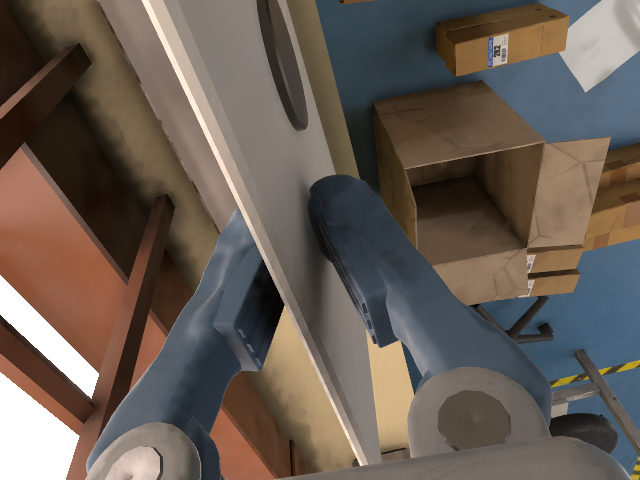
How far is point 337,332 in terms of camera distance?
0.389ft

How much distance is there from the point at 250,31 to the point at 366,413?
109 millimetres

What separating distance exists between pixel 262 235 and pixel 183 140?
122mm

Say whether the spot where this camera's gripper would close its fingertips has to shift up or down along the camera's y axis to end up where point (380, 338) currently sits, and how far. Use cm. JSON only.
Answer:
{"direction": "down", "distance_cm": 2.6}

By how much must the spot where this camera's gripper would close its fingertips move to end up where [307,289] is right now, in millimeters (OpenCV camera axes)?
(1, 16, -30)

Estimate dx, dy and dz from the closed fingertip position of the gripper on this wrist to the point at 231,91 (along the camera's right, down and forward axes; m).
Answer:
(-0.010, -0.016, -0.054)

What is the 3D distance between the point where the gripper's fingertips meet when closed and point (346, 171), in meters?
0.10

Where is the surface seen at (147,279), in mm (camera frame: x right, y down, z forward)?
(-65, 15, 174)

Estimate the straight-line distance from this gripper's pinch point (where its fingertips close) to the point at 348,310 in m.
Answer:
0.04

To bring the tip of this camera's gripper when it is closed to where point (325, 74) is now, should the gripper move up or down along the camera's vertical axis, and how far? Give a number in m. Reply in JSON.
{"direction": "up", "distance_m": 0.061}

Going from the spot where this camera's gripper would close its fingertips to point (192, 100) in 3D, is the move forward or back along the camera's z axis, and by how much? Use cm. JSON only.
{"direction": "back", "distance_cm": 6.1}

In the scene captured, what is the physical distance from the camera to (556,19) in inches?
40.07

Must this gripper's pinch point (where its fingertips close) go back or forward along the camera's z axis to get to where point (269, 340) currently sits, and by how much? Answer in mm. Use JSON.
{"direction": "back", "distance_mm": 22}

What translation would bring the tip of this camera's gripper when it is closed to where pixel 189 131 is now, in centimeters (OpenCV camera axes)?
(-4.8, -3.7, 5.9)

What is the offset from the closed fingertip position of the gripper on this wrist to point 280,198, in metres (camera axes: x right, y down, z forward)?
(-0.004, -0.002, -0.036)

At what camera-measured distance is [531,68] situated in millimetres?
1237

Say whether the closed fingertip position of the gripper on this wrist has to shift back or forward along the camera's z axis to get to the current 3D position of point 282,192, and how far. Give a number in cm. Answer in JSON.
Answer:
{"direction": "back", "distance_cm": 3.3}

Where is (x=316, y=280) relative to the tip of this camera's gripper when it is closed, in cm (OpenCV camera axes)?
(0.3, 1.5, -1.8)

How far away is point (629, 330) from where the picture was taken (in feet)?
6.63
